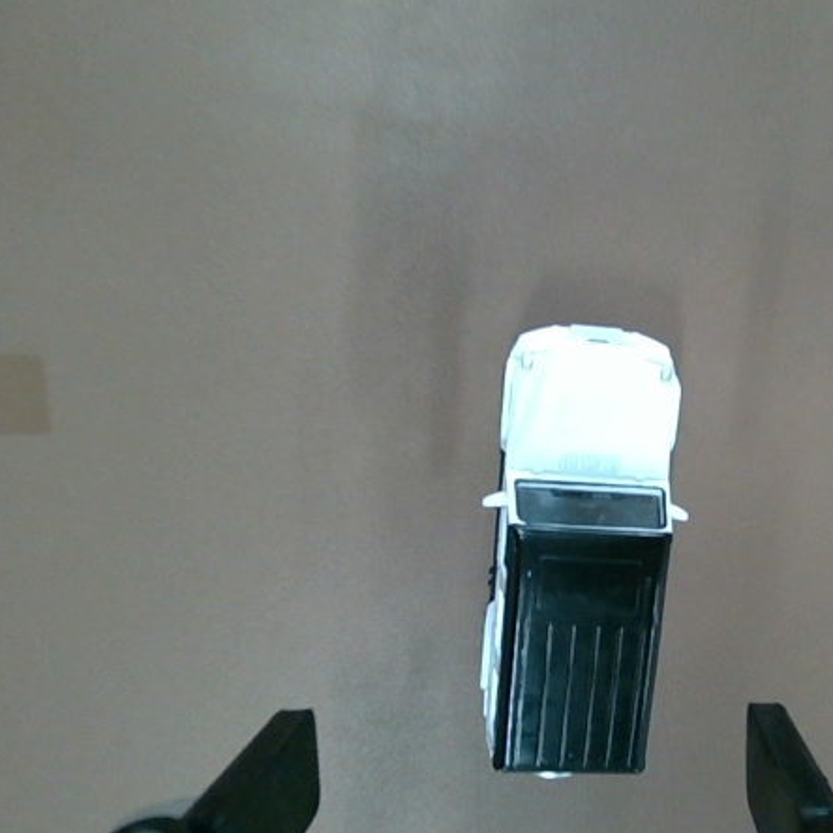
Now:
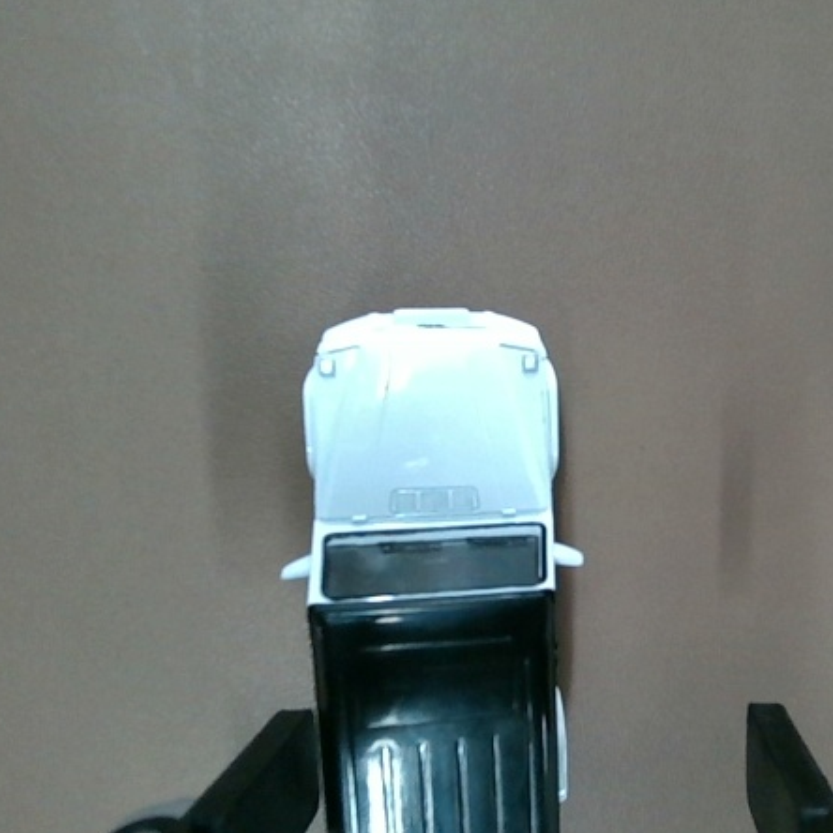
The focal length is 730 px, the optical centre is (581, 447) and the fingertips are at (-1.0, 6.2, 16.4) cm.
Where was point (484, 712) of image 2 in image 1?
[616, 610]
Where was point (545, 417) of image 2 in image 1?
[670, 413]
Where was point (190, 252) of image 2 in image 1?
[426, 259]
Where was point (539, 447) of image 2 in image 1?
[664, 435]
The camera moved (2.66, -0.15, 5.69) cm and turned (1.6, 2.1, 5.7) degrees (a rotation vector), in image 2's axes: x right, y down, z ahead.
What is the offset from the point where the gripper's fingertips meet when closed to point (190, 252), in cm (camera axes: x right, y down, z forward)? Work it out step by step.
Same point in image 1: (426, 259)
Lens distortion: small
Without the rotation = (426, 259) rotated by (-1.6, -2.1, -5.7) degrees = (382, 297)
Parallax in x = 382 − 190 = 192 px
Pixels from centre = 382 − 581 = -199 px
Depth = (focal length × move right − pixels from centre × move ahead) ÷ parallax = (730 × 2.66 − (-199) × 5.69) ÷ 192 = (1941.8 − (-1132.31)) ÷ 192 = 3074.11 ÷ 192 = 16.0 cm
Right of the camera = (x − centre x) × depth ÷ focal length = (190 − 581) × 16.0 ÷ 730 = -8.6 cm
Down from the camera = (y − centre y) × depth ÷ focal length = (252 − 447) × 16.0 ÷ 730 = -4.3 cm
Offset = (right, down, depth) − fingertips = (-8.6, -4.3, 16.0) − (-1.0, 6.2, 16.4) = (-7.6, -10.5, -0.4) cm
Would the fingertips close on that exact spot? no
